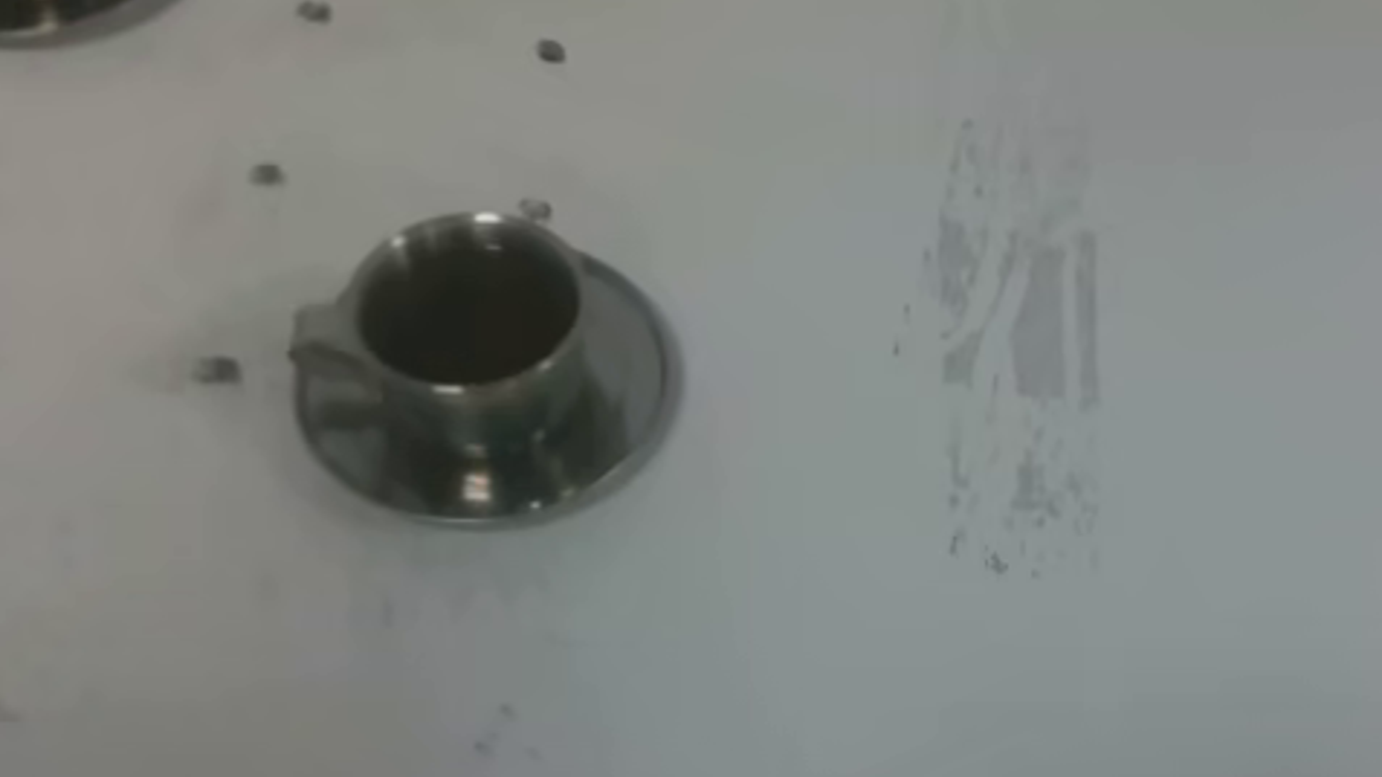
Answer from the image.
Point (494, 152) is 0.0cm above the table.
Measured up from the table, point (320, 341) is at 2.0cm.
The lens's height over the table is 35.8cm.
